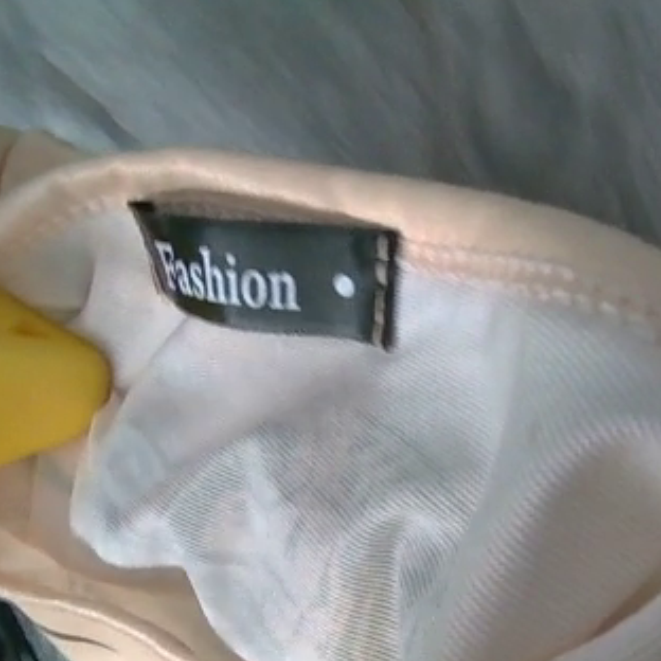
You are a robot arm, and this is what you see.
Relative to the camera, the black label sits at a depth of 11.0 centimetres.
The width across the black label works out to 1.5 centimetres.
